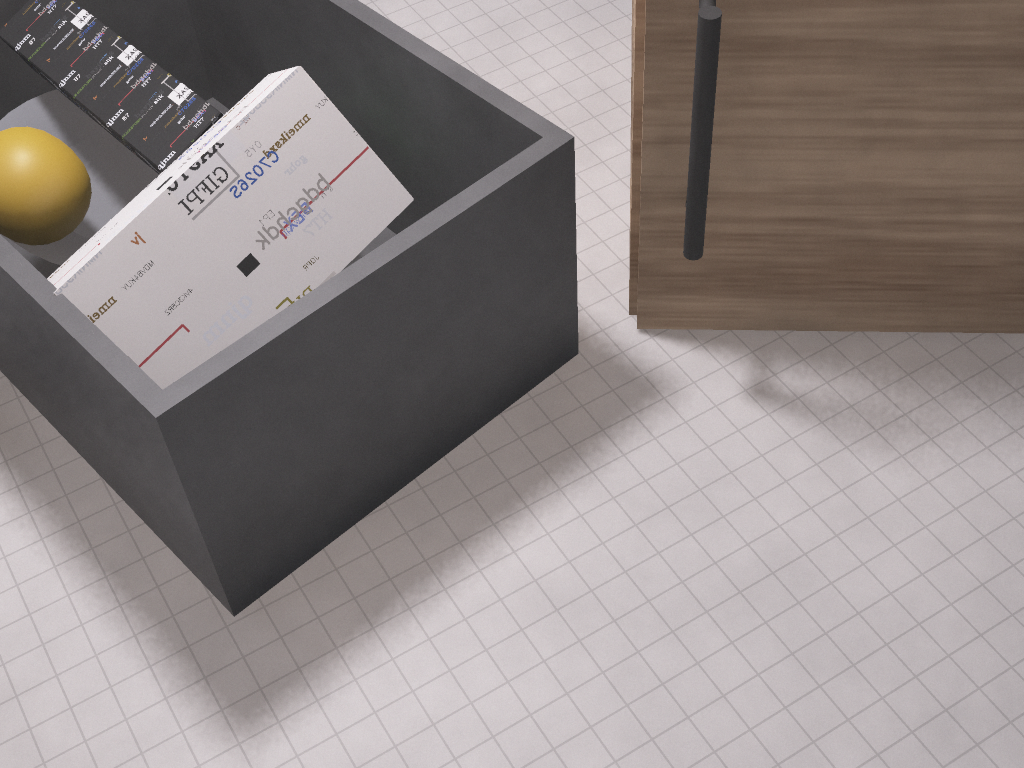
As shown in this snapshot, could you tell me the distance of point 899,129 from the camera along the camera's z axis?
723mm

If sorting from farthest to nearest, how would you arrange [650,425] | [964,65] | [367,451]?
[650,425], [367,451], [964,65]

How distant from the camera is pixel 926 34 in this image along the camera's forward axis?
2.222 feet

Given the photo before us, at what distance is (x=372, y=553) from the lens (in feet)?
2.495

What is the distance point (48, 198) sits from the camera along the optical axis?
0.742 meters

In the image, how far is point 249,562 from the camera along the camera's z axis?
2.365ft

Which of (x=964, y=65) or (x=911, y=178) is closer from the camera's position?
(x=964, y=65)

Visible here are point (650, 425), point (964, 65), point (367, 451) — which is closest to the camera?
point (964, 65)

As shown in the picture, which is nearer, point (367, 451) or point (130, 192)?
point (367, 451)

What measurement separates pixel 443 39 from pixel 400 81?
0.276 metres

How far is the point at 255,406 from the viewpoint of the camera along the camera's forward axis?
0.654 m

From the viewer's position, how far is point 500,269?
0.736 metres

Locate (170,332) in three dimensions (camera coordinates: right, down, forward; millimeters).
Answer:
(-169, -25, 685)

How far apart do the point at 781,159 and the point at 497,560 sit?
26.5cm

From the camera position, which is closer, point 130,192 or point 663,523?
point 663,523

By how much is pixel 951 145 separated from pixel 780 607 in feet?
0.849

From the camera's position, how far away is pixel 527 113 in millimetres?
730

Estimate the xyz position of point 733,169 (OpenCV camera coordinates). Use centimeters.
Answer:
(12.0, -11.6, 75.1)

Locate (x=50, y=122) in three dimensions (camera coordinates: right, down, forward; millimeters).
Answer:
(-283, -160, 849)

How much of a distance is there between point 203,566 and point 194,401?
13.6cm

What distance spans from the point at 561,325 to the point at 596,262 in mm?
97

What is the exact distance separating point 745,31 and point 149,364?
336 millimetres

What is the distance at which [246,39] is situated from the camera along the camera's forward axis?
921mm
